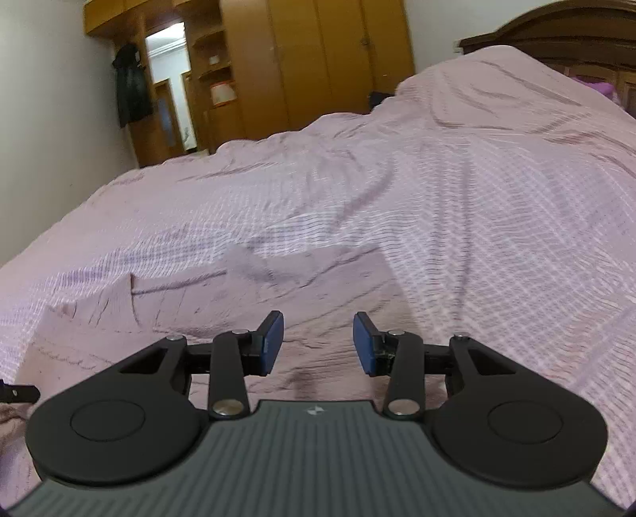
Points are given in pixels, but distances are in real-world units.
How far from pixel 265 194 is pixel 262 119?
232.1cm

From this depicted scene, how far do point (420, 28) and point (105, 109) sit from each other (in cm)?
332.5

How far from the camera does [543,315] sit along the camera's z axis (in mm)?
193

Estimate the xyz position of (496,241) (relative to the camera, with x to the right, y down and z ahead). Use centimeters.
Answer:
(20.0, -1.6, 29.4)

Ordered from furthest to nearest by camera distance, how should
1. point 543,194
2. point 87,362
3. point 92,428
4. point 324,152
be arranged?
point 324,152
point 543,194
point 87,362
point 92,428

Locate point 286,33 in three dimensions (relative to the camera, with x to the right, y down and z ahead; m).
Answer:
(-0.286, -2.057, 2.208)

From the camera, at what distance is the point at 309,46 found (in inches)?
90.06

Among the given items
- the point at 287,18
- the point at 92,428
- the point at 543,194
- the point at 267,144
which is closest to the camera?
the point at 92,428

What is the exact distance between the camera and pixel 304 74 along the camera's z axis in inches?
94.46

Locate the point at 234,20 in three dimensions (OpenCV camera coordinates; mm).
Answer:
(-773, -2211, 2104)

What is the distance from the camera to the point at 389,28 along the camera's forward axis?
7.396 feet

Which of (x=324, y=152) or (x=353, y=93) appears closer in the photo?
(x=324, y=152)

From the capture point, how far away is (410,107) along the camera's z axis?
1120mm

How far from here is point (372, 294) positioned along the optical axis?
0.853ft

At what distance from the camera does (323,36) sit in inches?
88.79

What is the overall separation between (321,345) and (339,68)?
2.845 meters

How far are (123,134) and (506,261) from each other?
378.8cm

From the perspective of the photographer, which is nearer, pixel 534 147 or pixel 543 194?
pixel 543 194

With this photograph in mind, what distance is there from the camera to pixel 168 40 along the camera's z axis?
9.360 ft

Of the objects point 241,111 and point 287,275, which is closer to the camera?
point 287,275

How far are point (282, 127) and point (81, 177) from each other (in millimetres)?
1979

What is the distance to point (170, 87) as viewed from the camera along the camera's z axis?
9.265 feet

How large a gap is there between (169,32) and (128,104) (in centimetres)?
126.5
